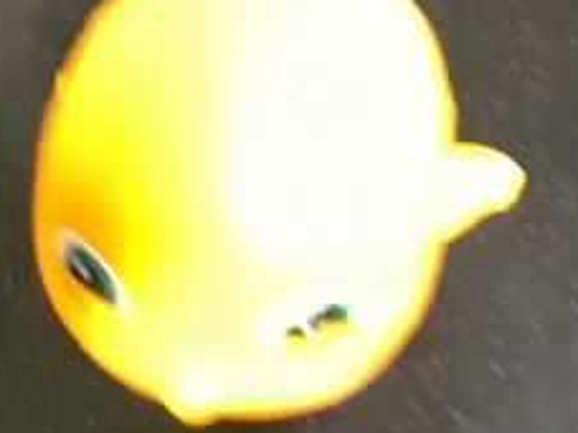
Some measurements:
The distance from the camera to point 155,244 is 4.0 inches.
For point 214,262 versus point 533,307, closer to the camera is point 214,262.
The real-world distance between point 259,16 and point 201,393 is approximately 2.1 inches.
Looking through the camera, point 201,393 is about 4.5 inches away.
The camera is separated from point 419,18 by 10.2 inches.
